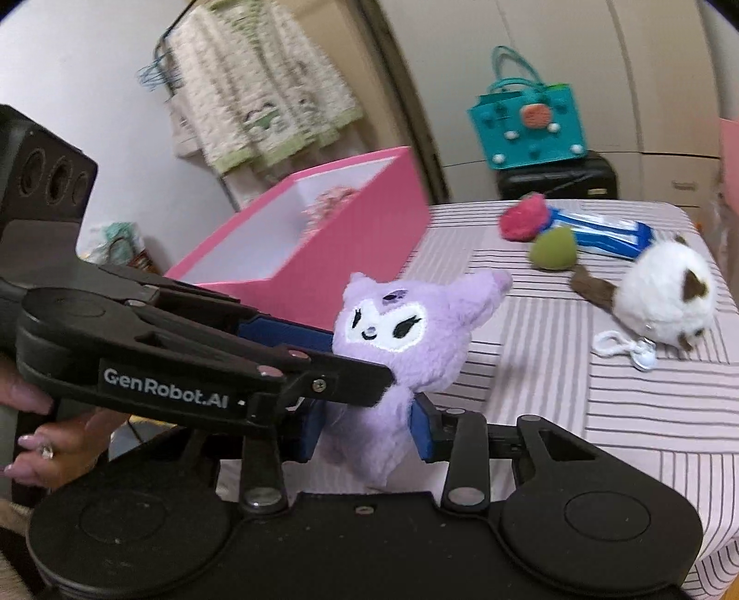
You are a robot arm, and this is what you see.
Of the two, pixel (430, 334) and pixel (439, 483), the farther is pixel (439, 483).
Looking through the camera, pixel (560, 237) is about 272 millimeters away.
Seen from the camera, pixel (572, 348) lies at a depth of 222 millimeters.
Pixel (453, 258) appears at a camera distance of 365 millimeters.
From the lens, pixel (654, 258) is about 167 millimeters away.
